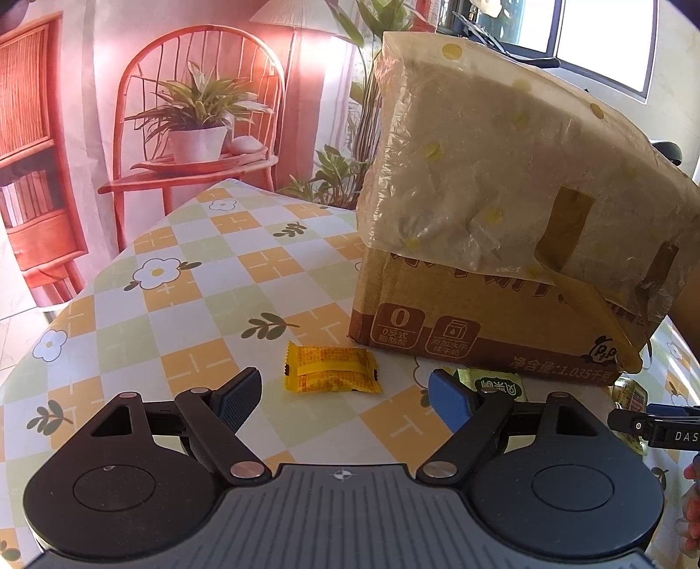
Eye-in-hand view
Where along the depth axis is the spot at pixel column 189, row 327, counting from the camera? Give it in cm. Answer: Approximately 25.3cm.
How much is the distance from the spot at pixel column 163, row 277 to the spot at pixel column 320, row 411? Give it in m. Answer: Approximately 0.210m.
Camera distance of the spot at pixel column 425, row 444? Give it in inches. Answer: Approximately 8.2in.
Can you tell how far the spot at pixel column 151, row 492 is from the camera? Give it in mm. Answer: Approximately 47mm.
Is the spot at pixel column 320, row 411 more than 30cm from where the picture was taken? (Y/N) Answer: N.
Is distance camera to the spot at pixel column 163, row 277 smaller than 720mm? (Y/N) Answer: Y.
